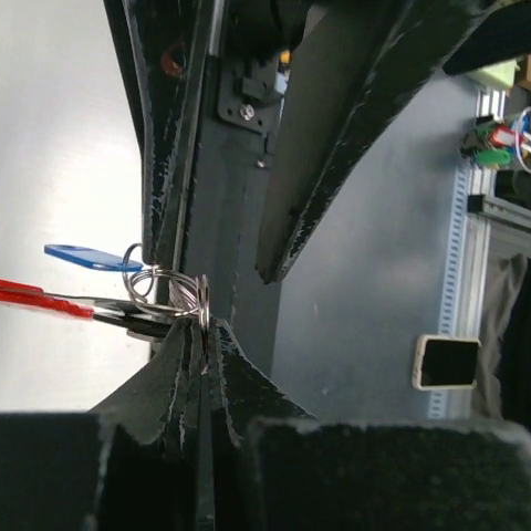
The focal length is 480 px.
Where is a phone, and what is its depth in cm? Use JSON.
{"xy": [447, 354], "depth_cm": 72.9}
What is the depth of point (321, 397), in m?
0.591
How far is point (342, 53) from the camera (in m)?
0.095
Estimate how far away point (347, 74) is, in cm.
9.3
